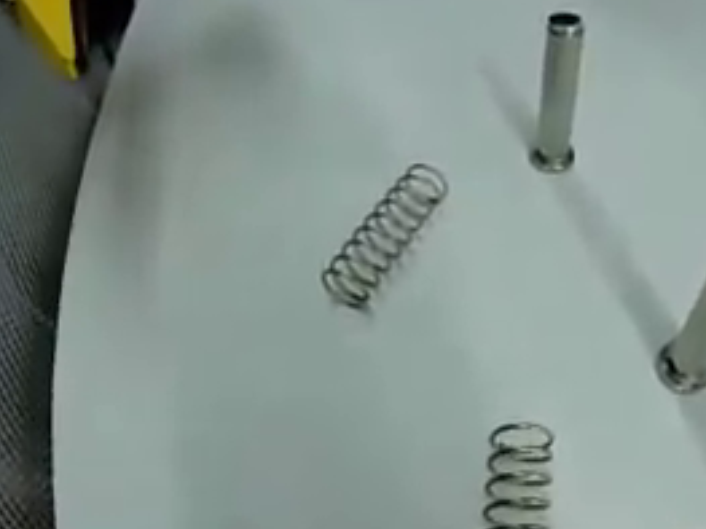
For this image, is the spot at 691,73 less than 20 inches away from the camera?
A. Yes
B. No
A
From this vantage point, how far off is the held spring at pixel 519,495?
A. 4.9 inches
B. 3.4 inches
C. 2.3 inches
A
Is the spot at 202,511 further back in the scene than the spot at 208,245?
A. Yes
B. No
B
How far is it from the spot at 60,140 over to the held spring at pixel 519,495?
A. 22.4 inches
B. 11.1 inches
B
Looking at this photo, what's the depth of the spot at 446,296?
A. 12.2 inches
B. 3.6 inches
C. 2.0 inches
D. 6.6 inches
D
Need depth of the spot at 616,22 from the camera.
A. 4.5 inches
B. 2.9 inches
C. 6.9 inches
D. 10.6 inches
D
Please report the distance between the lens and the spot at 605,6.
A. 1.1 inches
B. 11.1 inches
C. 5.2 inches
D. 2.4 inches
B
